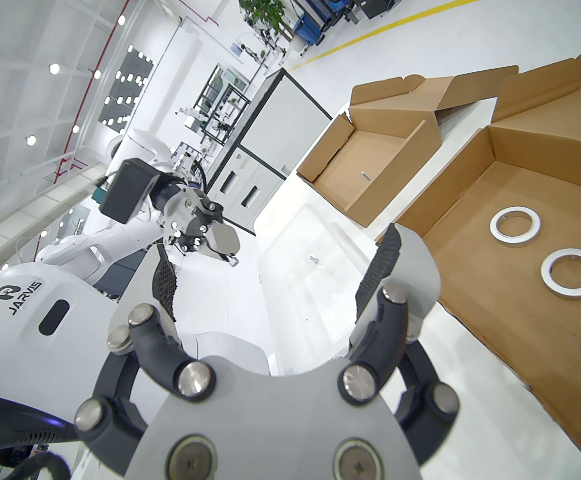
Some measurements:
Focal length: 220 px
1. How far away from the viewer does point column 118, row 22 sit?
I'd estimate 389.1 cm.
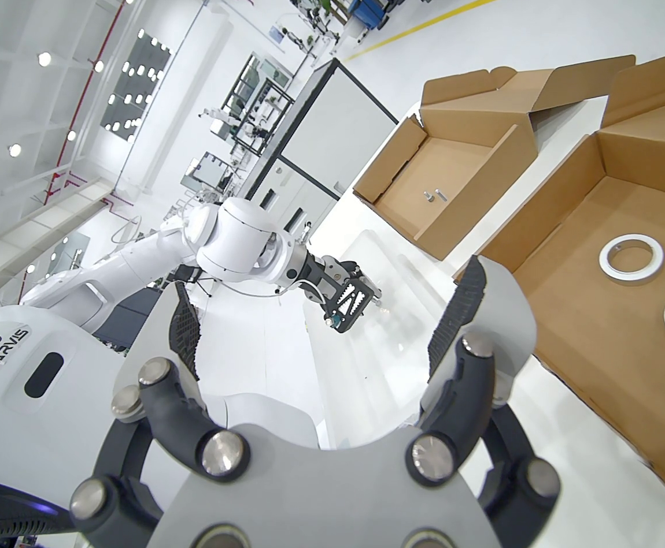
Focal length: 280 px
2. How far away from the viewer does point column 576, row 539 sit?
I'd estimate 19.8 cm.
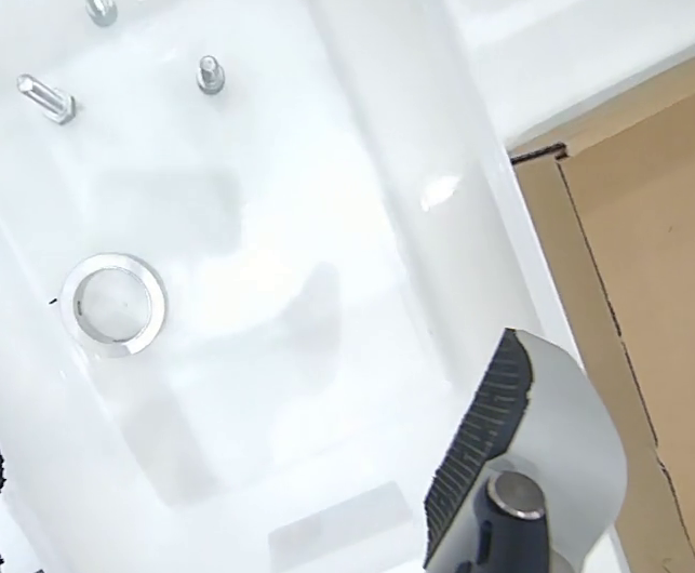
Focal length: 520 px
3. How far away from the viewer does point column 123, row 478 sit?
I'd estimate 25.0 cm.
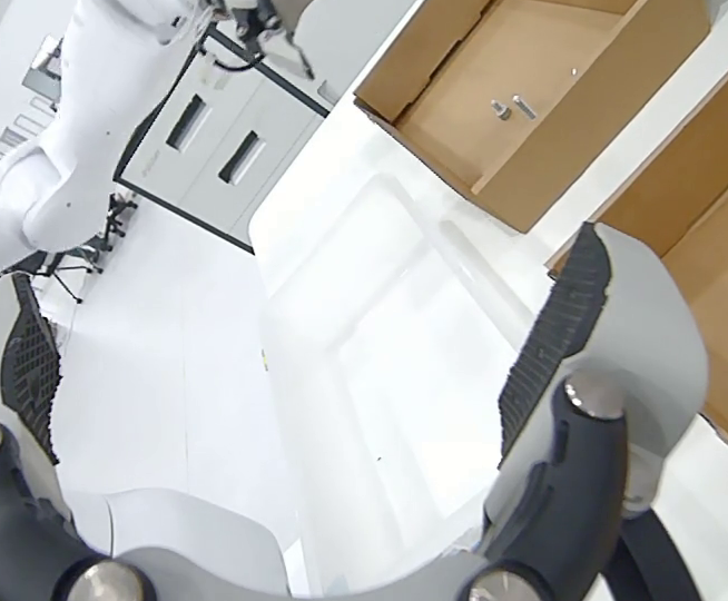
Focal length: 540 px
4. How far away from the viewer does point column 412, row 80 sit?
I'd estimate 65.6 cm.
